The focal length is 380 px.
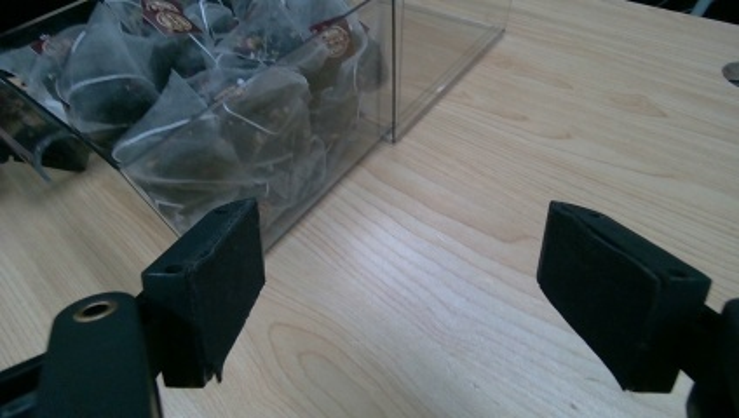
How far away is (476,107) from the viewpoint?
0.290 metres

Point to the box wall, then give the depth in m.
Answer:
(286,131), 0.183 m

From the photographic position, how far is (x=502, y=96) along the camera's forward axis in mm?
296

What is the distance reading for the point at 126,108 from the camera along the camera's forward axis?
0.154 m

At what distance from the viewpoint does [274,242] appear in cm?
21.5

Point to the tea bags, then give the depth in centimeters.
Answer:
(218,112), 15.5 centimeters

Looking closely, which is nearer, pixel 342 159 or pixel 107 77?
pixel 107 77

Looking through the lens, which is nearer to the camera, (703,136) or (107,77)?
(107,77)

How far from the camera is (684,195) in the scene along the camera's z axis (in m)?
0.228

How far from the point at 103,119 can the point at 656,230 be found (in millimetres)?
280

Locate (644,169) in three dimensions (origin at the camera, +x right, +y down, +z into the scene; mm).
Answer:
(177, -25, 242)

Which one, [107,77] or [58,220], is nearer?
[107,77]

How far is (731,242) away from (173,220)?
28.3 centimetres

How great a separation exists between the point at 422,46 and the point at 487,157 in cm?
14.7

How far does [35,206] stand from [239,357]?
18.7cm

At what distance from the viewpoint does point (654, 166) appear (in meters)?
0.244

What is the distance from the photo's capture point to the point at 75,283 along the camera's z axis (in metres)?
0.211

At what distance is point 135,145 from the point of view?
0.142m

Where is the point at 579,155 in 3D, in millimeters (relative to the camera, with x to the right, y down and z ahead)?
(141, -36, 253)
